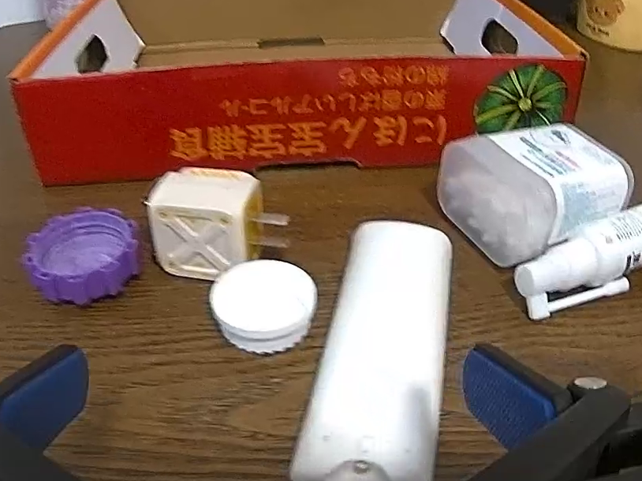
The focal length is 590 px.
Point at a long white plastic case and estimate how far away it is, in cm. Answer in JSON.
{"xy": [369, 427], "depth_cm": 18.0}
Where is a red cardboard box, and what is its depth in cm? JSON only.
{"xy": [369, 68], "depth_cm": 29.8}
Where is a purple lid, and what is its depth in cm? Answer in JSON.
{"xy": [84, 256], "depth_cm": 25.4}
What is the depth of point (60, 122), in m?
0.313
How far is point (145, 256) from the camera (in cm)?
28.0
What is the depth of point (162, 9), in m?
0.500
